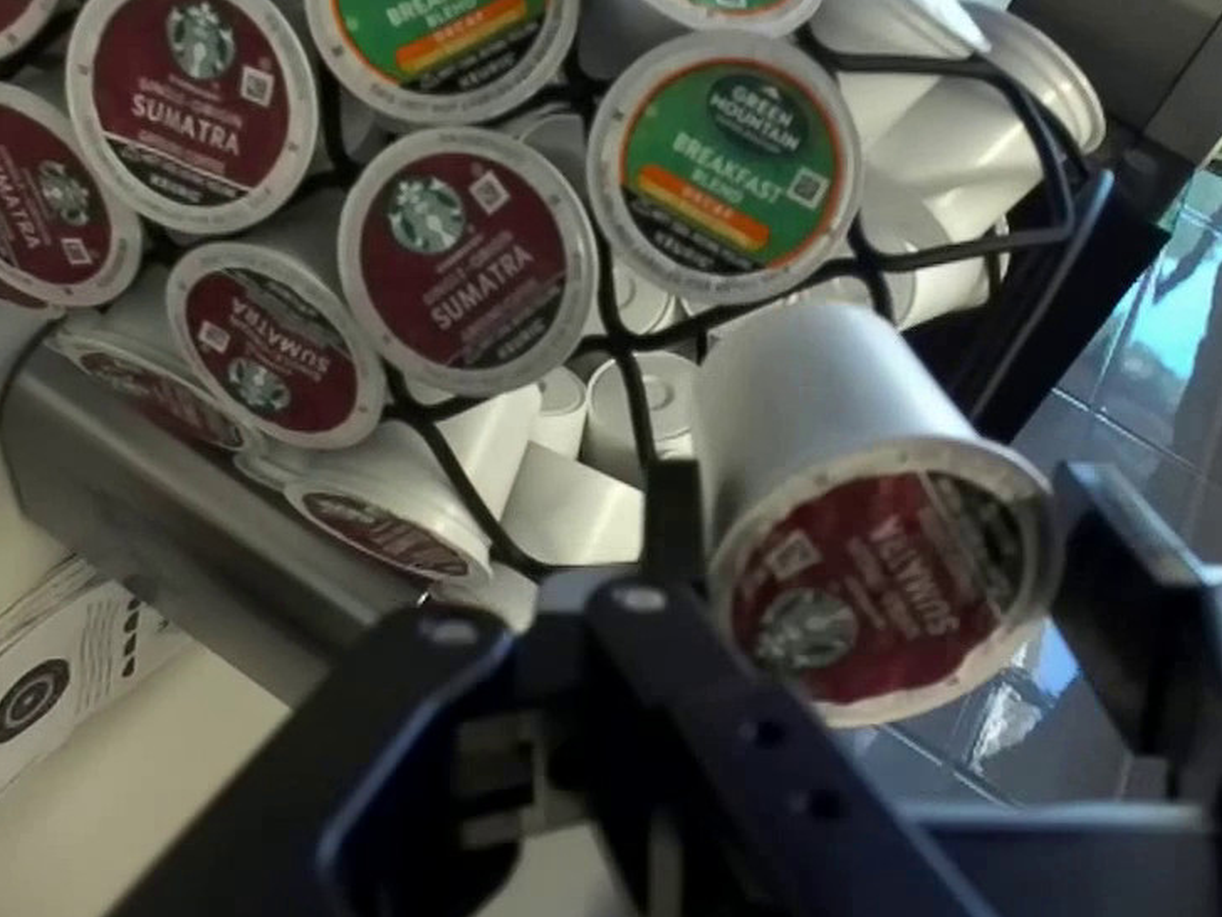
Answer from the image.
Question: Any idea how wide the loaded pods at (472,259) is? In cm, please. Reply in plain English. If it isn't there, say "skip".
Answer: Probably around 4.8 cm.

